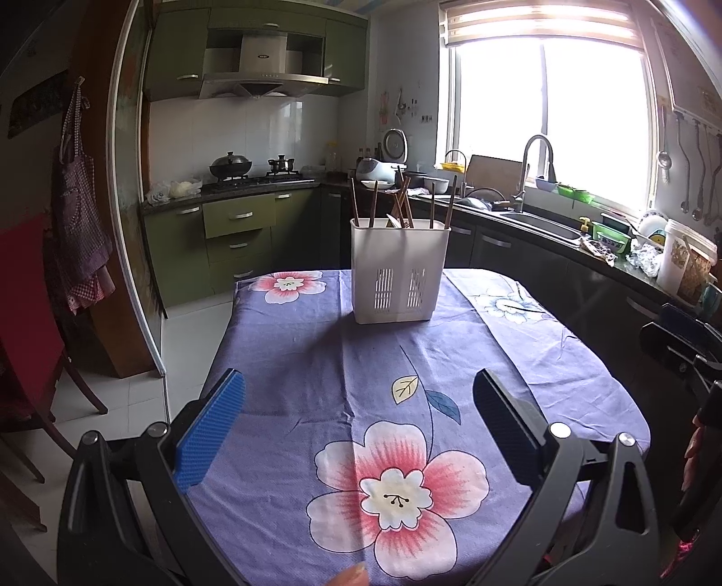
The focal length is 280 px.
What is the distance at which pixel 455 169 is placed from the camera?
62.36 inches

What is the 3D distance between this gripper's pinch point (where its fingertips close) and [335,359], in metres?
0.243

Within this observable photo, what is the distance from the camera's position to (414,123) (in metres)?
1.726

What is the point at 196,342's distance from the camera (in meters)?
1.466

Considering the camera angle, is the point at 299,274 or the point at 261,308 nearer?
the point at 261,308

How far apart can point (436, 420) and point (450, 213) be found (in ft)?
0.923

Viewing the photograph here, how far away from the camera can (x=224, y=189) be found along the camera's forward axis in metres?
1.591

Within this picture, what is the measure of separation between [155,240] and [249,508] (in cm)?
177.8

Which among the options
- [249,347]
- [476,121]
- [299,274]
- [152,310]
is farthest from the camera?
[476,121]

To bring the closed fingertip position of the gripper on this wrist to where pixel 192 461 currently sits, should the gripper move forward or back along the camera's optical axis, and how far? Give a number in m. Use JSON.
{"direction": "back", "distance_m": 0.068}

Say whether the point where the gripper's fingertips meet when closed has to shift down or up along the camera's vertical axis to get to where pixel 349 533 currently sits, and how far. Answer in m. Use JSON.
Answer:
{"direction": "down", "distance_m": 0.160}

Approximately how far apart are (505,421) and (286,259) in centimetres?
204.7

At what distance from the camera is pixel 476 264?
3.424ft

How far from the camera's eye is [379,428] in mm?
268

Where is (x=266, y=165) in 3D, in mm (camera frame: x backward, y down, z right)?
(-2113, -1122, -787)

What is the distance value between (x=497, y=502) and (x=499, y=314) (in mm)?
368

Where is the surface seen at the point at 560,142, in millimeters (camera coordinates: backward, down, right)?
(-1061, -852, 1123)

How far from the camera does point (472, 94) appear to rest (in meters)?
1.406

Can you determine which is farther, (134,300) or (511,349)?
(134,300)

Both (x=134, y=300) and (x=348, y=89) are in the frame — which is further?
(x=348, y=89)

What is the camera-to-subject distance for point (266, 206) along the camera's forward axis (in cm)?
165.8

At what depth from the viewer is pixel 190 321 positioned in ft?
5.389

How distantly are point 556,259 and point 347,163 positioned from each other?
81.63 inches

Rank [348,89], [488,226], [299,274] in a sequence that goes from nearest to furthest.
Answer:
[299,274], [488,226], [348,89]

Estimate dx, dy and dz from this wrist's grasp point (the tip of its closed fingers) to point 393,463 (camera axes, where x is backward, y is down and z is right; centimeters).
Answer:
(-10.0, 12.6, 3.4)

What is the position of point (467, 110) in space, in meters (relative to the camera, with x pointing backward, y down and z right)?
(-1.493, -1.272, 0.749)

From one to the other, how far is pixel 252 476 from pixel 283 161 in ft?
6.996
